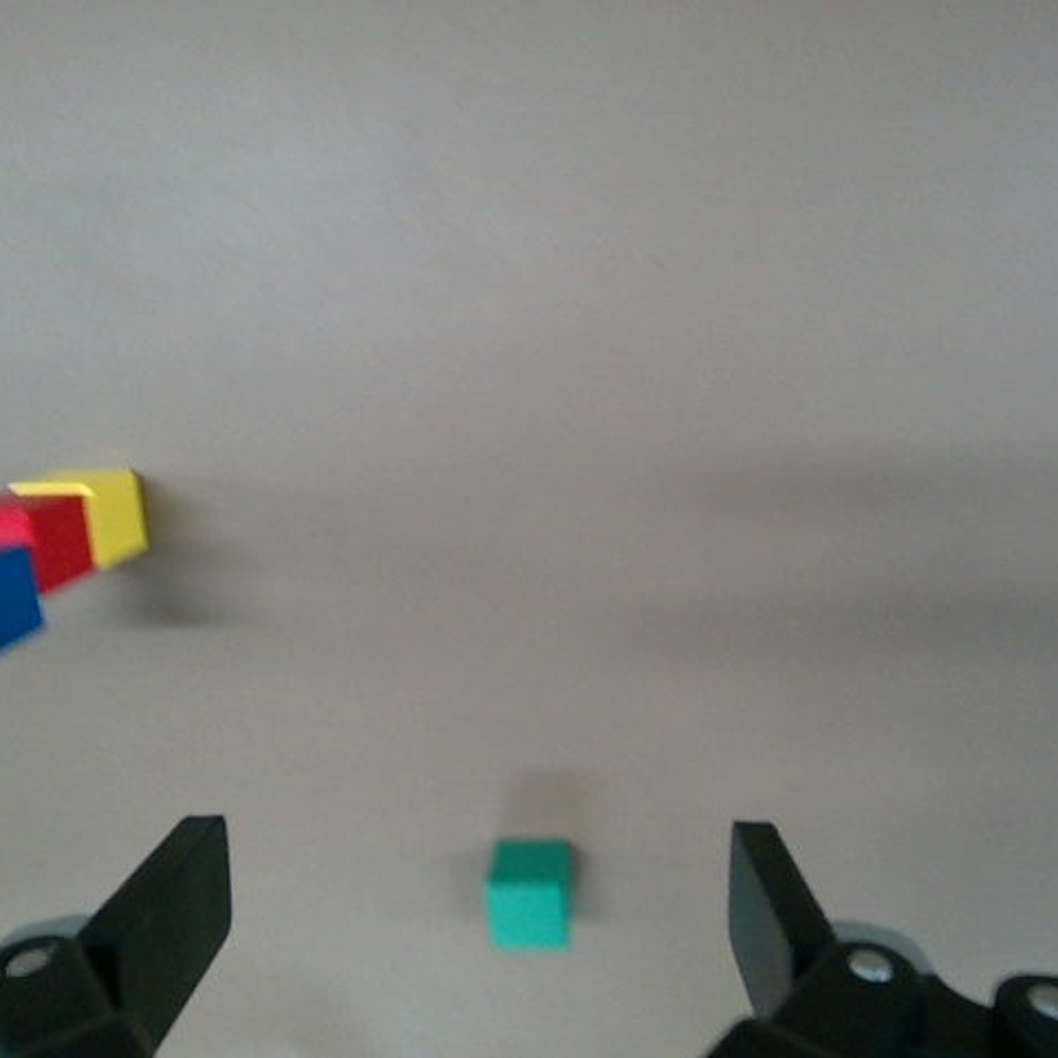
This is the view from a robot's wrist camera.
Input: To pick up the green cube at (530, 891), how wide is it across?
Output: 0.056 m.
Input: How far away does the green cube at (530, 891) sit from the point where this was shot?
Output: 0.532 m.
